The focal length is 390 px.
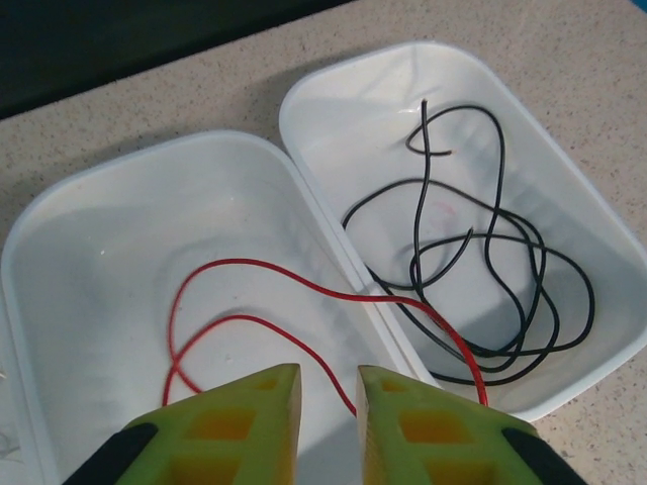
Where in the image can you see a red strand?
(234, 262)

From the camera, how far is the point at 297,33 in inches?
14.62

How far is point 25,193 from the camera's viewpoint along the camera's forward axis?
11.23 inches

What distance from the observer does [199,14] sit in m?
0.332

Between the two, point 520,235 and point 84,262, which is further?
point 520,235

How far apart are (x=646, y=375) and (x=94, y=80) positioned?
478mm

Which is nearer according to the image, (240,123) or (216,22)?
(240,123)

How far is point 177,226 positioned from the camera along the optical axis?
0.278m

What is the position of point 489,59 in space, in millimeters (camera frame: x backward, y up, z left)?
(-379, 178, -162)

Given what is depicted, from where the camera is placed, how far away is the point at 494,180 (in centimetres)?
30.8

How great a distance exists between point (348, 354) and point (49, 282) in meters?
0.180

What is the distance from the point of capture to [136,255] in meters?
0.269

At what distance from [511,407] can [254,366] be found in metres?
0.149

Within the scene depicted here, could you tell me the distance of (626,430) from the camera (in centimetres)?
25.3

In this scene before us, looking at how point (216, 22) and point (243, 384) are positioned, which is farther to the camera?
point (216, 22)

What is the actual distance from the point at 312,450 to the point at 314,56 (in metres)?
0.323

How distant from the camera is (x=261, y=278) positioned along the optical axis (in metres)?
0.270

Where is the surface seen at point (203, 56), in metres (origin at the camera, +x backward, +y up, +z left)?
(-0.351, 0.167, 0.107)
